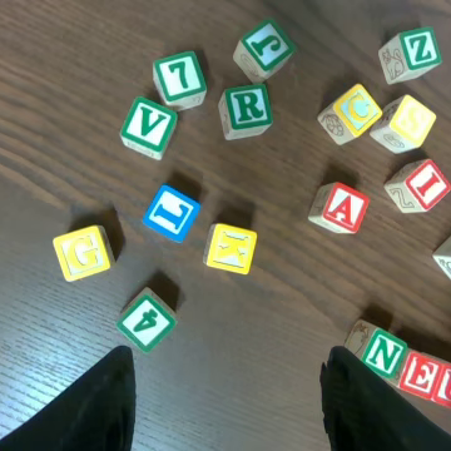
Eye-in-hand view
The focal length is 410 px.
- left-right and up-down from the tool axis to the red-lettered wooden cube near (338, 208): Right: 8 centimetres; down: 5 centimetres
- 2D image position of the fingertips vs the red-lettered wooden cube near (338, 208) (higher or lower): Lower
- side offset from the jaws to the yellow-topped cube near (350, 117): Right: 9 centimetres
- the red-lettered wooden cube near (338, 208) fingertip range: 22 centimetres
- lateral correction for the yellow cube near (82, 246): Left
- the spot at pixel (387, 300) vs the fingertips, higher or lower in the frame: Higher
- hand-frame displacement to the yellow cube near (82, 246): Left: 9 centimetres; down: 6 centimetres; forward: 16 centimetres
